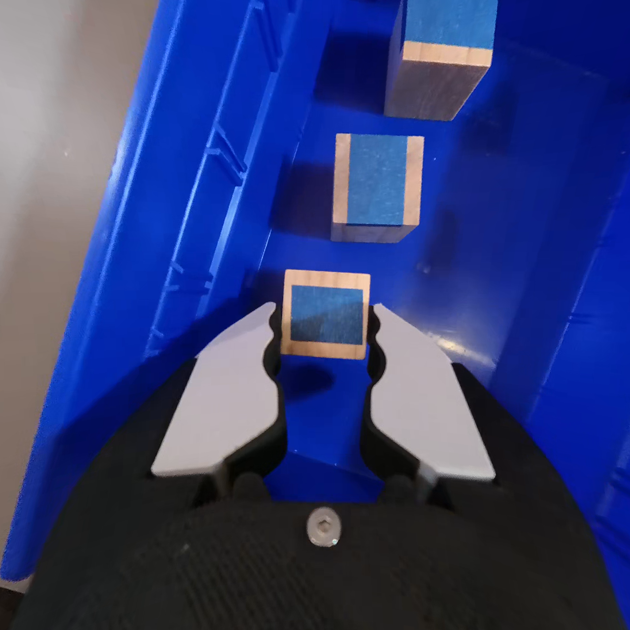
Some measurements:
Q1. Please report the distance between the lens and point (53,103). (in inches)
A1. About 6.9 in.

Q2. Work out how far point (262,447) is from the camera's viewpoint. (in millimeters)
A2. About 70 mm.

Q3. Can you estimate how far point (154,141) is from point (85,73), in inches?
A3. About 6.3 in.

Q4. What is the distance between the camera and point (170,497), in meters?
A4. About 0.058 m.

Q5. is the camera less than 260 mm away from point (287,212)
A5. Yep.

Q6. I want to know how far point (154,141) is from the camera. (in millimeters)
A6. About 78 mm.

